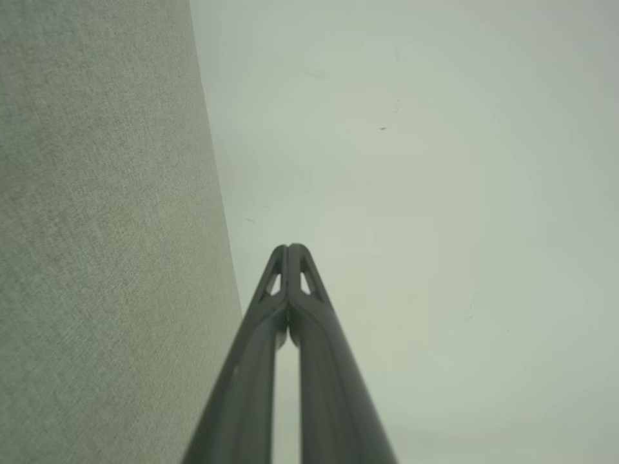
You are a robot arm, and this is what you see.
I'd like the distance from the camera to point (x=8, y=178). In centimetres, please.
Approx. 12.5 centimeters.
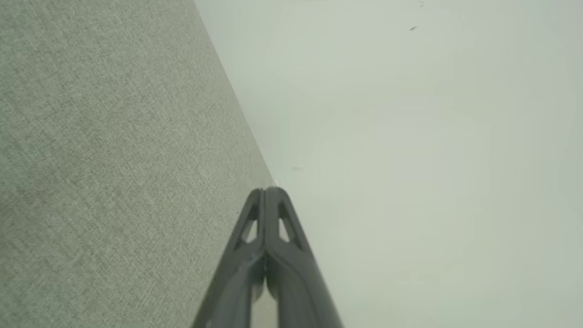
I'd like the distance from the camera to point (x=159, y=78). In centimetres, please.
Approx. 27.6 centimeters.
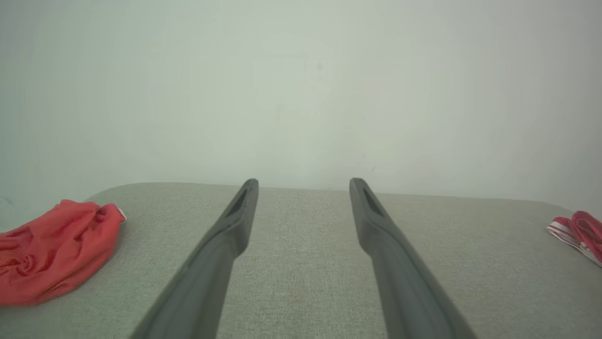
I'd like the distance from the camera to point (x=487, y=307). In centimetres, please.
Approx. 23.9 centimeters.
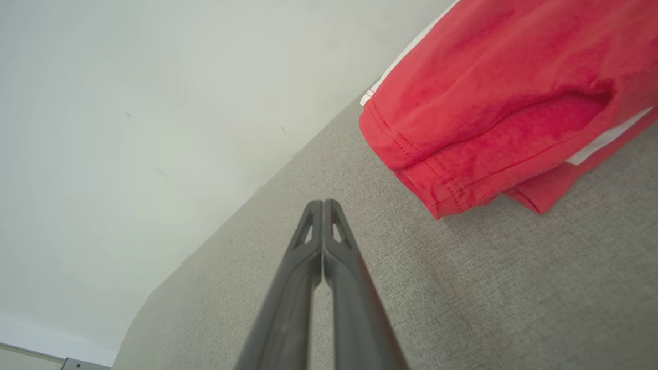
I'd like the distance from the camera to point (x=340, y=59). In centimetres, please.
Approx. 53.3 centimeters.
